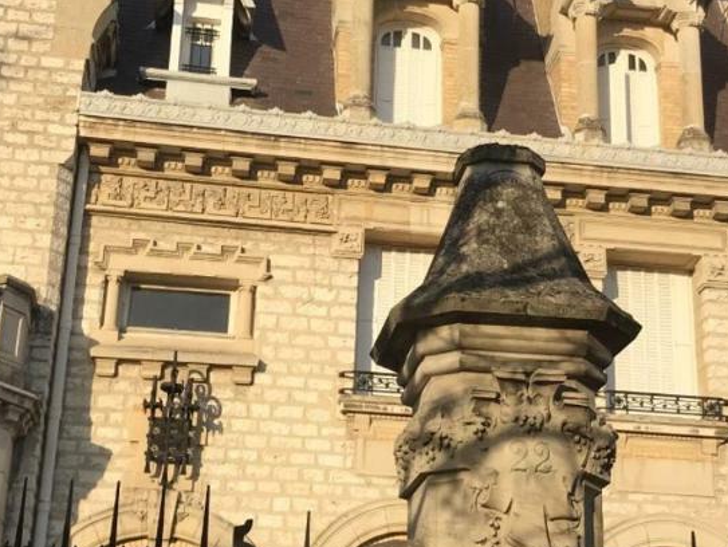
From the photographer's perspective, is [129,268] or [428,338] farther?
[129,268]

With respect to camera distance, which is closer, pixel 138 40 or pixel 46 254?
pixel 46 254

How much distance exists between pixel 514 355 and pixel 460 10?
1304cm

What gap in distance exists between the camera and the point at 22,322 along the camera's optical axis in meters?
13.8

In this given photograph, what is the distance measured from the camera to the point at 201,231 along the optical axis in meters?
15.4

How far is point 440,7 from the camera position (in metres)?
17.6

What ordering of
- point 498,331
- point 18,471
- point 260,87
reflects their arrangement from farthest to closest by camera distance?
1. point 260,87
2. point 18,471
3. point 498,331

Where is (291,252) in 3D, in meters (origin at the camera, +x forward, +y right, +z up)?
(15.48, -0.85, 0.24)

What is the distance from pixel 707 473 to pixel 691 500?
38 centimetres

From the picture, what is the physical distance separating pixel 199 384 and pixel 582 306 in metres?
10.4

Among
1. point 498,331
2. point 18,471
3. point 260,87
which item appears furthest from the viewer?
point 260,87

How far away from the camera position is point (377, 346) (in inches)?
211

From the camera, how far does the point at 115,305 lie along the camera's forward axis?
49.2 feet

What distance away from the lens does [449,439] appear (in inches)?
181

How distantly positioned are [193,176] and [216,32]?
102 inches

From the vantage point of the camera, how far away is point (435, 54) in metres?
17.5

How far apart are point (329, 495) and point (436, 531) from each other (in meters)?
10.1

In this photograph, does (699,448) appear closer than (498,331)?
No

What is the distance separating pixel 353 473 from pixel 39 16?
6572mm

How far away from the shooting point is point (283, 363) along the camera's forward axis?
49.0 ft

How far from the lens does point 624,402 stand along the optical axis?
15.4 metres

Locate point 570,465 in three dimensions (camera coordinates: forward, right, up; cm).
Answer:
(460, 73, -68)

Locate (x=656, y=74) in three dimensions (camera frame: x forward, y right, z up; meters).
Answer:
(17.84, 3.97, 2.70)
